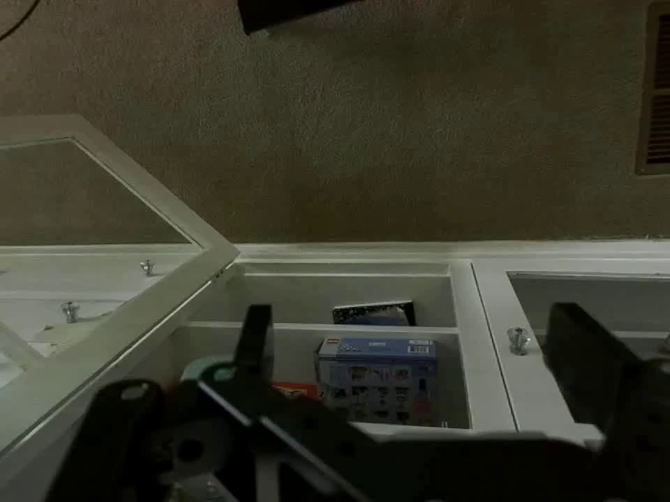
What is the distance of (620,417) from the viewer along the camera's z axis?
95mm

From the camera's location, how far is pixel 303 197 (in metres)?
1.231

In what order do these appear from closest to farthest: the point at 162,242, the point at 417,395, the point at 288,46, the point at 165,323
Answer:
the point at 417,395 < the point at 165,323 < the point at 288,46 < the point at 162,242

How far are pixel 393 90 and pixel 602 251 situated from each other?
55.3 centimetres

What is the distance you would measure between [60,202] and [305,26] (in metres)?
0.761

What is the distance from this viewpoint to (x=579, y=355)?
0.143 m

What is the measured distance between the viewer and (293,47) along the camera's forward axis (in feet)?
3.668

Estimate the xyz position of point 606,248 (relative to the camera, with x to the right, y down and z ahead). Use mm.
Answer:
(565, -5, 1093)

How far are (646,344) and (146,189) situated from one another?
3.356 ft

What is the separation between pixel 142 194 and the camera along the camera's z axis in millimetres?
1153

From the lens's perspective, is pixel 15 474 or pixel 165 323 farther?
pixel 165 323

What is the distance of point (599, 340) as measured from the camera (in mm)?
135

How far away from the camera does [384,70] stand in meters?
1.100

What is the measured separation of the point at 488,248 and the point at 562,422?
649mm

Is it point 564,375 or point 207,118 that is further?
point 207,118

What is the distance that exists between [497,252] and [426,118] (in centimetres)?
32.9

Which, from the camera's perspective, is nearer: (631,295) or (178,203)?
(631,295)

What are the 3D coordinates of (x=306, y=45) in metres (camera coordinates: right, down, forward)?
(-0.062, -0.446, 1.113)

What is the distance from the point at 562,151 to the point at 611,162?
0.100m

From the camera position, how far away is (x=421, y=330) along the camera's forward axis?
855 mm

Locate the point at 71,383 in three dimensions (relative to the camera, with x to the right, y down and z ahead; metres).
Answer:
(-0.352, 0.177, 0.670)

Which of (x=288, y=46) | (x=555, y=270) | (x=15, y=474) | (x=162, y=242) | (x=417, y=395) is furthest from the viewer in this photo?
(x=162, y=242)

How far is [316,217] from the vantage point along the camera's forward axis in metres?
1.243
